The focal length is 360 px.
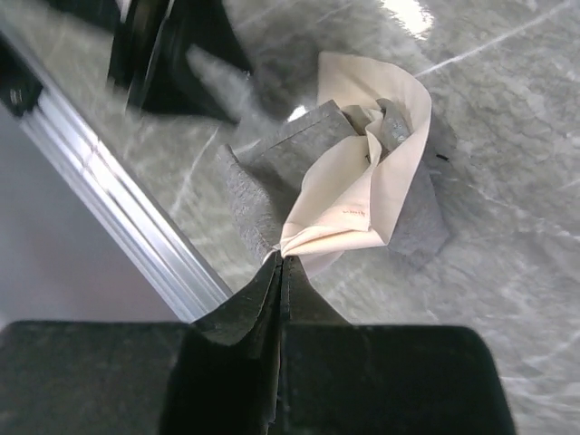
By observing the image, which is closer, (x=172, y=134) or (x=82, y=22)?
(x=82, y=22)

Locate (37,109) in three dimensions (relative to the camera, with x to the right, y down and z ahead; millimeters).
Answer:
(-340, -140, 463)

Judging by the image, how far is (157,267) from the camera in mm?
461

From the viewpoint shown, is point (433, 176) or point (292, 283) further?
point (433, 176)

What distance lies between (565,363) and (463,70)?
27.0 cm

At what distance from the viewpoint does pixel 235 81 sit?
35.1 cm

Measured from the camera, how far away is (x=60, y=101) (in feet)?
1.460

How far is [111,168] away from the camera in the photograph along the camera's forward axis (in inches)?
17.51

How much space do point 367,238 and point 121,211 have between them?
40.0cm

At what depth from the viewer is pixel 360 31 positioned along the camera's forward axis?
29.8cm

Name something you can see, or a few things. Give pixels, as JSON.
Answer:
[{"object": "underwear", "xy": [362, 190]}]

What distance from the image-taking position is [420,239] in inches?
12.10

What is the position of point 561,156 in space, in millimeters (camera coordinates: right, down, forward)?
(203, -45, 271)

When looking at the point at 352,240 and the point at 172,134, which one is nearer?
the point at 352,240

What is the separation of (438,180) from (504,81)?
9.0cm

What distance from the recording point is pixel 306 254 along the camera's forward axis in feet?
0.481

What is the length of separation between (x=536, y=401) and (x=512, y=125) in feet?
0.842

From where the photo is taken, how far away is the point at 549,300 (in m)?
0.302
